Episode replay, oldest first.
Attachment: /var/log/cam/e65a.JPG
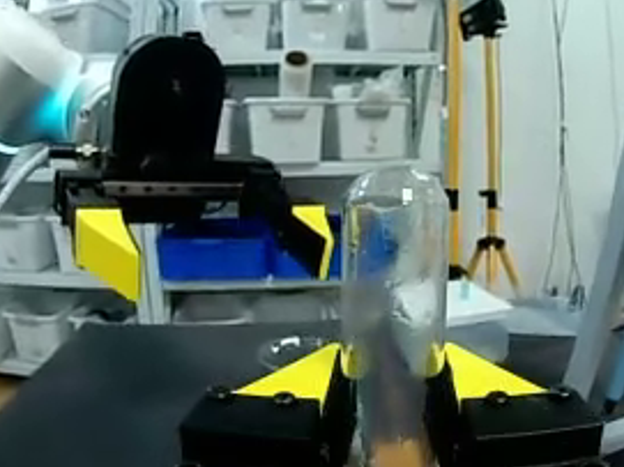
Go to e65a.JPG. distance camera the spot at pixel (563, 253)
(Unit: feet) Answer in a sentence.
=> I'd say 8.0 feet.
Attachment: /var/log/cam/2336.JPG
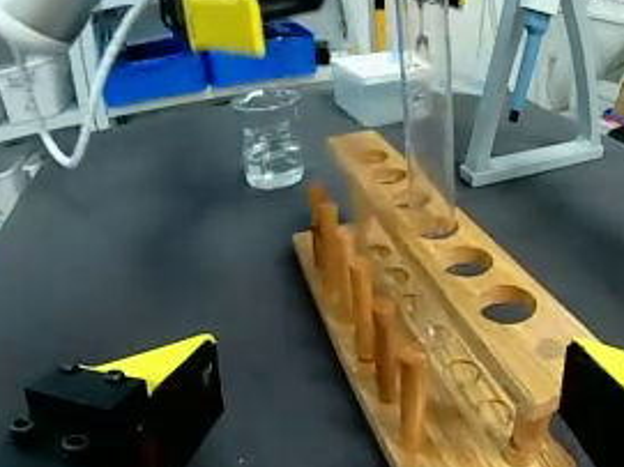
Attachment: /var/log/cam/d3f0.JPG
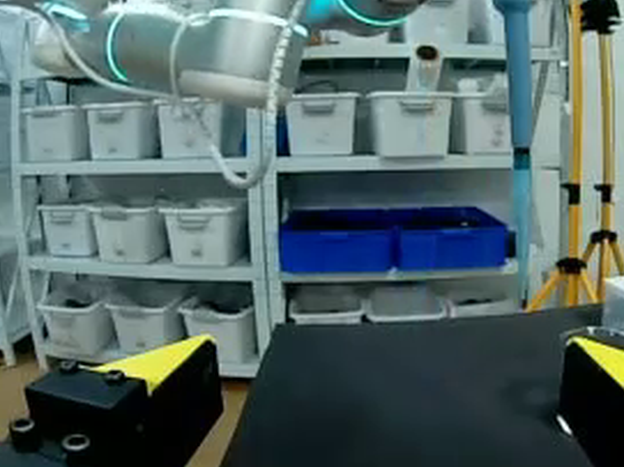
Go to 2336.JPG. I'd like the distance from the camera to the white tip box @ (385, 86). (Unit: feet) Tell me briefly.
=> About 1.8 feet.
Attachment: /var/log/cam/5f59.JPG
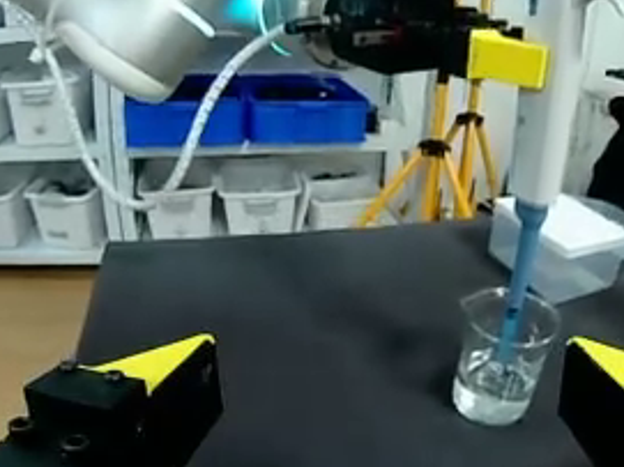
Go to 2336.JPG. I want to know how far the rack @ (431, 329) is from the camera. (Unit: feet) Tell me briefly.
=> 0.8 feet or so.
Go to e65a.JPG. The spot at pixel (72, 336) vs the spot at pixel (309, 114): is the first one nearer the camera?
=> Yes
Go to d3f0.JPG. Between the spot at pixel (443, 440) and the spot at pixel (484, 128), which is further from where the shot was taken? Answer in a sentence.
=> The spot at pixel (484, 128) is the more distant one.
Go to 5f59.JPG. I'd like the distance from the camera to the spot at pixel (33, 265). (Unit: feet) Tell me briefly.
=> Maybe 6.0 feet.
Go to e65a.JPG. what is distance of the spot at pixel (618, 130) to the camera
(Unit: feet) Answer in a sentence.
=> The depth is 7.7 feet.
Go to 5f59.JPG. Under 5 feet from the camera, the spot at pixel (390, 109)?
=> No
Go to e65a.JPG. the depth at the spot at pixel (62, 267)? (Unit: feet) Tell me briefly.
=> Depth: 5.9 feet.
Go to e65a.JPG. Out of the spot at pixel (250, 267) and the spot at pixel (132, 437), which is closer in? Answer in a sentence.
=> The spot at pixel (132, 437) is in front.
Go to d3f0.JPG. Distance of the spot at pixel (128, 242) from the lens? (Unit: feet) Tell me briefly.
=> Somewhere near 6.3 feet.
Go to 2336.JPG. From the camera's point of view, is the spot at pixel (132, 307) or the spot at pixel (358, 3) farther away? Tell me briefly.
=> The spot at pixel (358, 3), I'd say.
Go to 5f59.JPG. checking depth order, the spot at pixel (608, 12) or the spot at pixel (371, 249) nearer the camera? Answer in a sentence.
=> The spot at pixel (371, 249) is closer to the camera.
